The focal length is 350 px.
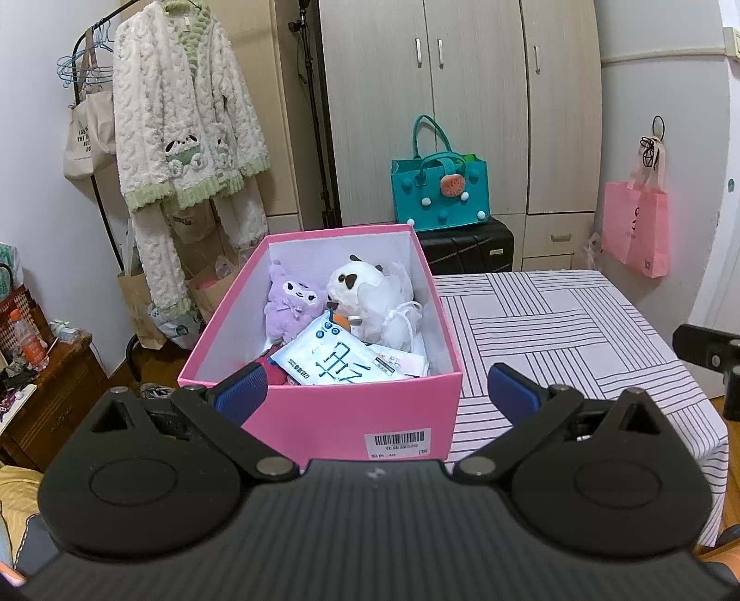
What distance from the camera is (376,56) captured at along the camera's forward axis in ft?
2.938

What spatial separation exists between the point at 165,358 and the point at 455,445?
151.1cm

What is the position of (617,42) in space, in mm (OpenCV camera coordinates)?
(882, -881, 752)

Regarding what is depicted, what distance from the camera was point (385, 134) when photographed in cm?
102.2

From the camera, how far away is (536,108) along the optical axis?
973mm

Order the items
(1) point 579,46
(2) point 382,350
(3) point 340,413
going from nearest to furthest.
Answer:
(3) point 340,413, (2) point 382,350, (1) point 579,46

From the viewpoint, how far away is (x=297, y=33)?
106.9 centimetres

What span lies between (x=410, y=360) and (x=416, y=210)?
0.712 meters

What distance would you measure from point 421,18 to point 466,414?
3.610 ft

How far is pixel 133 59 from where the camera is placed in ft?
1.755

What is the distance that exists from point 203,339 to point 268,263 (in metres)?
0.204

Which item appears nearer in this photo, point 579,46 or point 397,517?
point 397,517

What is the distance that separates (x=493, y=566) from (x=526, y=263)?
1380mm

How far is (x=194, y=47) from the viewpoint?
70.9 centimetres

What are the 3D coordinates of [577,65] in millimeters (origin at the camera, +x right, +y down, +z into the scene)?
(739, -795, 879)

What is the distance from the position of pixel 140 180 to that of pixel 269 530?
32.99 inches

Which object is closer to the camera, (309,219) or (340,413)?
(340,413)

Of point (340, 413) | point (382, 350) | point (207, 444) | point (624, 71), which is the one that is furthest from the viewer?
point (624, 71)

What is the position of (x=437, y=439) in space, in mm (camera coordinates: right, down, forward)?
(49, 115, 239)

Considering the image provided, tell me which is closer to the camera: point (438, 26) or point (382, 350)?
point (382, 350)

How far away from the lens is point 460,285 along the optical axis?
1.668 ft

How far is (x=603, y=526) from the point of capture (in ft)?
0.118

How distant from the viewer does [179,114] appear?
710mm
